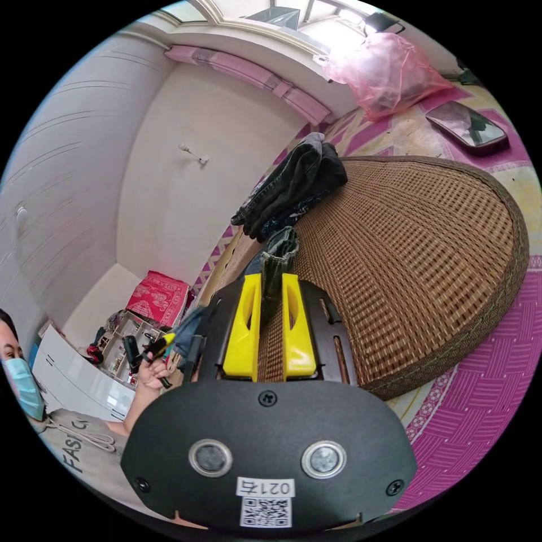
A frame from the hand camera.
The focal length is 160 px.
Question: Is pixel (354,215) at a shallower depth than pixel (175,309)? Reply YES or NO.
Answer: YES.

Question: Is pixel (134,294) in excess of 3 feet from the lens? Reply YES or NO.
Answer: YES.

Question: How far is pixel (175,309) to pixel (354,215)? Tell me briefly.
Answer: In the real scene, pixel (175,309) and pixel (354,215) are separated by 10.2 feet, point to point.

